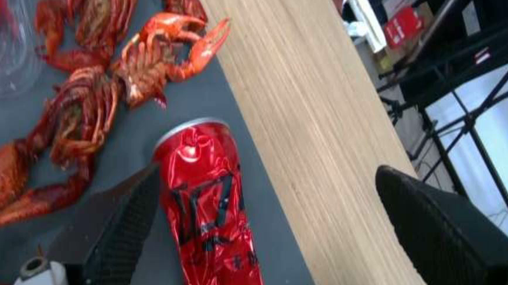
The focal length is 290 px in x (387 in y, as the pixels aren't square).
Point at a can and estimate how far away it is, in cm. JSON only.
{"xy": [217, 244], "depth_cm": 16.5}
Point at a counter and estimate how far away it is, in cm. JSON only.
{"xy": [314, 144], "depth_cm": 30.6}
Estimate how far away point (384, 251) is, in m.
0.319
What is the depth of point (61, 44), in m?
0.189
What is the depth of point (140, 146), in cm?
20.4
